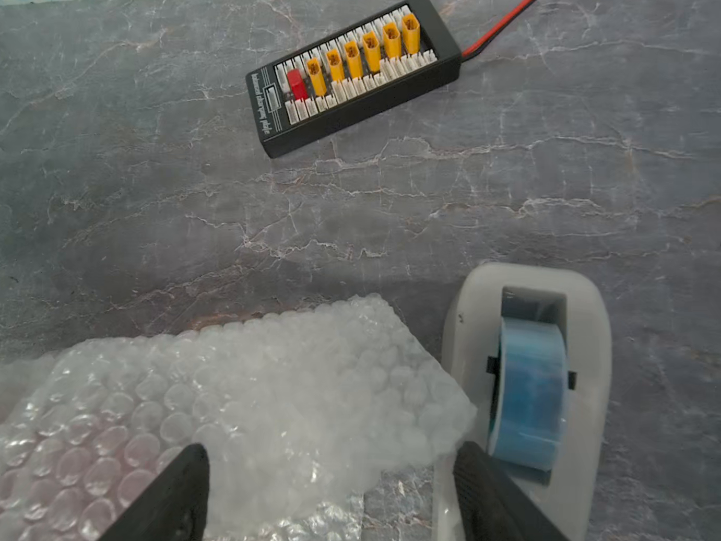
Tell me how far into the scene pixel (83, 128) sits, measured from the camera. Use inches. It's 12 in away.
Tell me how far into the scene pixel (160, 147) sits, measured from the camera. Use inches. 11 in.
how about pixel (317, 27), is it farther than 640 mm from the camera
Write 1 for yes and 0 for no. 0
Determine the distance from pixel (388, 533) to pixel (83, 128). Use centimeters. Straight line: 39 cm.
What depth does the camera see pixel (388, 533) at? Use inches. 6 in or so.
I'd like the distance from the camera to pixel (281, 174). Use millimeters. That's 249 mm.
